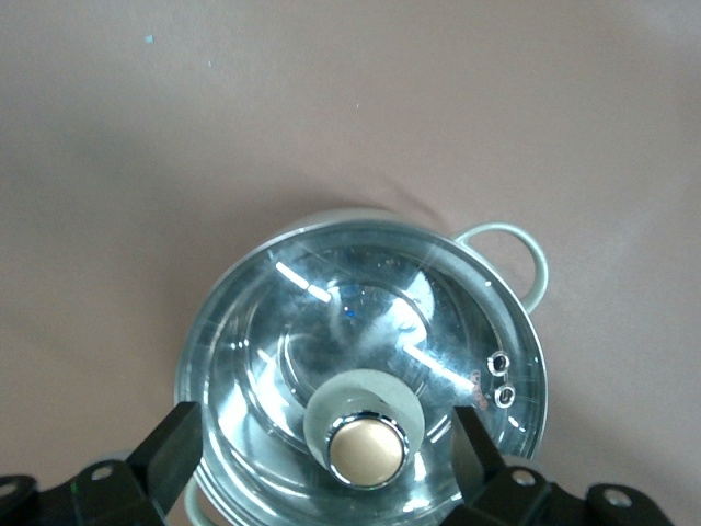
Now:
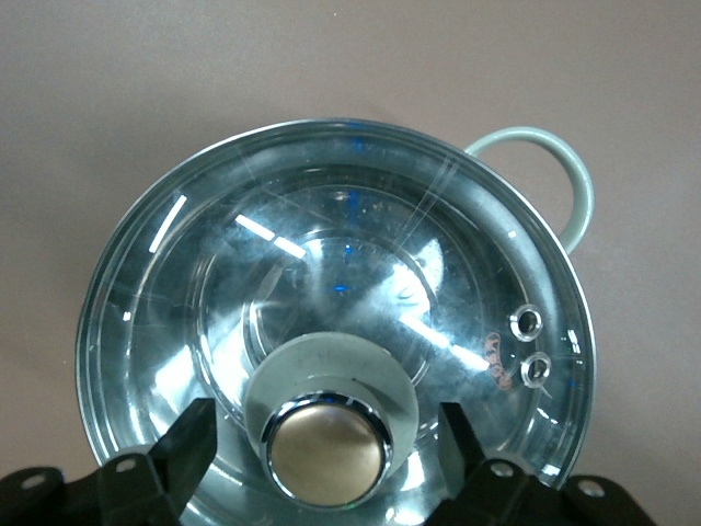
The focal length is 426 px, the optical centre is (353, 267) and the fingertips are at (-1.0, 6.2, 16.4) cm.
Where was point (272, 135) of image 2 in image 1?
[325, 228]
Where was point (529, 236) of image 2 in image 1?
[503, 301]
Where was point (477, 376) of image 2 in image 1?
[463, 398]
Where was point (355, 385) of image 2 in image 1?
[382, 405]
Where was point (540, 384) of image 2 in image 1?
[508, 405]
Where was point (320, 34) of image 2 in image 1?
[345, 121]
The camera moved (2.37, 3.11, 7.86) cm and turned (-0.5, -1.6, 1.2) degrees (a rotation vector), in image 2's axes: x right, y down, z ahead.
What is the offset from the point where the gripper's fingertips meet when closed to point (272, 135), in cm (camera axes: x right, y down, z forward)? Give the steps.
Match in image 1: (325, 228)
Lens distortion: small
Corrected for the turn = (325, 228) rotated by (0.5, 1.6, -1.2) degrees = (336, 225)
Disparity in y = 225 - 135 = 90 px
Pixels from centre = 225 - 267 = -42 px
Depth = (focal length * move down - pixels from centre * move ahead) / disparity = (426 * 3.11 - (-42) * 7.86) / 90 = (1324.86 - (-330.12)) / 90 = 1654.98 / 90 = 18.4 cm
Right of the camera = (x - centre x) * depth / focal length = (272 - 353) * 18.4 / 426 = -3.5 cm
Down from the camera = (y - centre y) * depth / focal length = (135 - 267) * 18.4 / 426 = -5.7 cm
Offset = (right, down, depth) - fingertips = (-3.5, -5.7, 18.4) - (-1.0, 6.2, 16.4) = (-2.5, -11.9, 2.0) cm
Between the fingers? no
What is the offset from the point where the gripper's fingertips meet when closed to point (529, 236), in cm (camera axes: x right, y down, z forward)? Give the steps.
Match in image 1: (503, 301)
Lens distortion: small
Corrected for the turn = (503, 301) rotated by (0.5, 1.6, -1.2) degrees = (517, 294)
Disparity in y = 294 - 236 = 58 px
Pixels from centre = 294 - 267 = 27 px
Depth = (focal length * move down - pixels from centre * move ahead) / disparity = (426 * 3.11 - 27 * 7.86) / 58 = (1324.86 - 212.22) / 58 = 1112.64 / 58 = 19.2 cm
Right of the camera = (x - centre x) * depth / focal length = (529 - 353) * 19.2 / 426 = 7.9 cm
Down from the camera = (y - centre y) * depth / focal length = (236 - 267) * 19.2 / 426 = -1.4 cm
Offset = (right, down, depth) - fingertips = (7.9, -1.4, 19.2) - (-1.0, 6.2, 16.4) = (8.9, -7.6, 2.8) cm
Between the fingers? no
